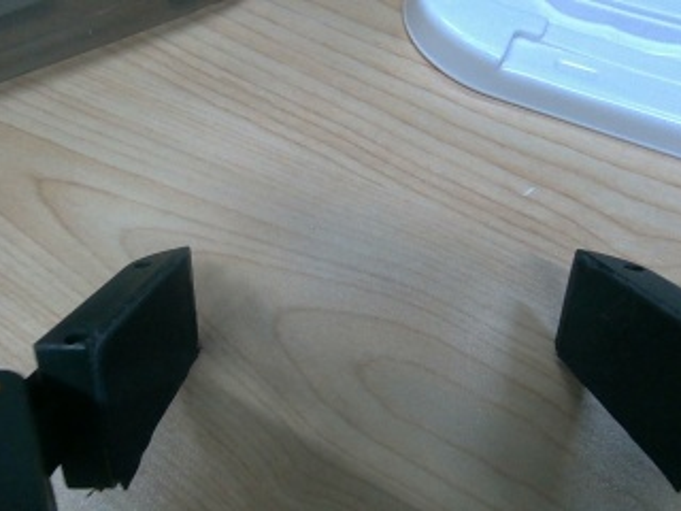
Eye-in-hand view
(1) Say the depth of the lid at (626, 64). (in inches) Return JSON.
Solution: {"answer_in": 5}
(2) If you stretched a string from the lid at (626, 64) straight to the spot at (60, 162), how long would it be? (in inches) Return JSON.
Solution: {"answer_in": 6}
(3) Give me the direct distance from the spot at (94, 213) to the spot at (537, 186). (in inches) Return JSON.
Solution: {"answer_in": 4}
(4) How much distance separates the camera from the spot at (318, 211)? (in inches) Return JSON.
Solution: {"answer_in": 5}
